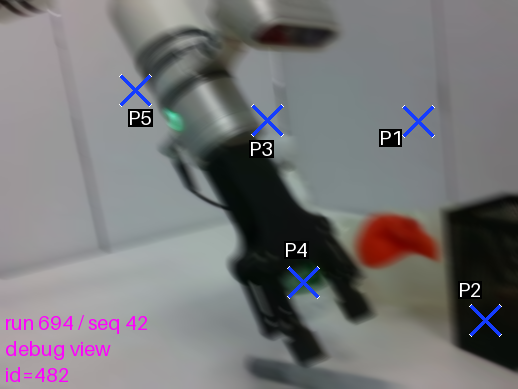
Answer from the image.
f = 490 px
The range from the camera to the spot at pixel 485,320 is 0.350m.
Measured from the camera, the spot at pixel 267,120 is 1.010m away.
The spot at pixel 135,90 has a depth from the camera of 0.879m.
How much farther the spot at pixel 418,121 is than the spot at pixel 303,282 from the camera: 0.273m.
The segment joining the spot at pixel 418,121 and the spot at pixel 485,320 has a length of 0.436m.
